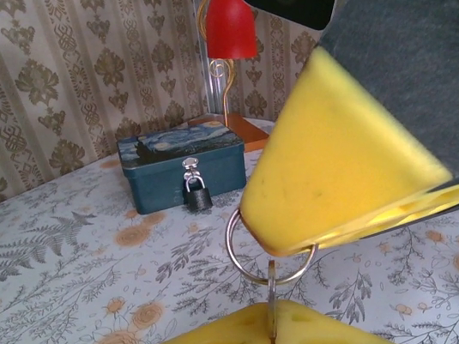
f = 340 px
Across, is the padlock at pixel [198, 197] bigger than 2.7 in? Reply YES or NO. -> NO
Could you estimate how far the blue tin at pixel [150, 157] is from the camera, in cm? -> 46.0 cm
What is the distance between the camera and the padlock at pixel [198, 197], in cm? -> 46.4 cm
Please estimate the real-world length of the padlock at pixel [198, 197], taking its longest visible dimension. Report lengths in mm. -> 51 mm
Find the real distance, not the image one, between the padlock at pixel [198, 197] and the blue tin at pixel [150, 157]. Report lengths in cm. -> 8.6 cm
